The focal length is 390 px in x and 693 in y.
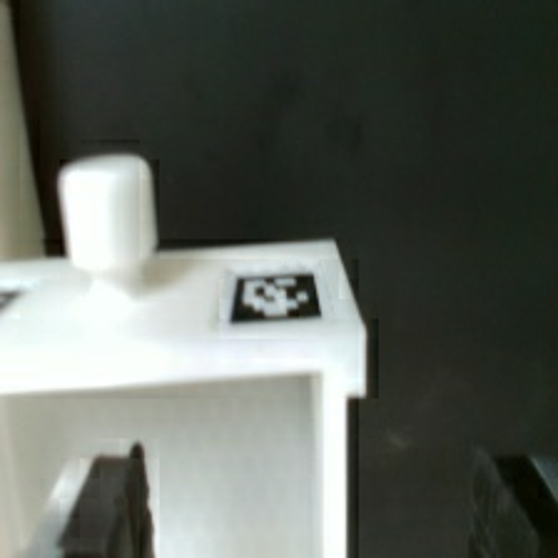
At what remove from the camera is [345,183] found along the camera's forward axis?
0.531 feet

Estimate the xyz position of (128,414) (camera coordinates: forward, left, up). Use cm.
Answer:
(12.8, 5.0, -2.6)

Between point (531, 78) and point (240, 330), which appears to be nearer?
point (240, 330)

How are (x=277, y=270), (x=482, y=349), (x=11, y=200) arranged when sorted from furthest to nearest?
1. (x=482, y=349)
2. (x=11, y=200)
3. (x=277, y=270)

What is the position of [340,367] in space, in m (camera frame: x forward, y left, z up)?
(0.076, -0.011, -0.010)

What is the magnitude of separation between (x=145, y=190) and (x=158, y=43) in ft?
0.243

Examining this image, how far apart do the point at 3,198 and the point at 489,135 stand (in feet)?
0.609

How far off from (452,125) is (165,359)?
129 mm

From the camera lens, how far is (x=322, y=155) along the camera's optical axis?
160 mm

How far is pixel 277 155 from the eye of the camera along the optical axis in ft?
0.523

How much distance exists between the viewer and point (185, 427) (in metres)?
0.129

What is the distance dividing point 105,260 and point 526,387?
0.180 m

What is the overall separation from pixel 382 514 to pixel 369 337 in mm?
53

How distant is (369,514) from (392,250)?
7.5 centimetres

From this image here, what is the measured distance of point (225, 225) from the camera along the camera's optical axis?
0.164 m

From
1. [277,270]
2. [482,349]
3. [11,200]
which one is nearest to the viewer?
[277,270]

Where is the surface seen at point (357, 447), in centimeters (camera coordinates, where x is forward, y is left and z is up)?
(18.4, -3.5, -4.5)

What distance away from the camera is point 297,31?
0.151 m

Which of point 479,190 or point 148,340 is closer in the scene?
point 148,340

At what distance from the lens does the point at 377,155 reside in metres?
0.160

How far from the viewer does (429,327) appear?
17.4cm

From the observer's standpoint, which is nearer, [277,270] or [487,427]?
[277,270]

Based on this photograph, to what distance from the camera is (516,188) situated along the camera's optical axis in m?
0.164
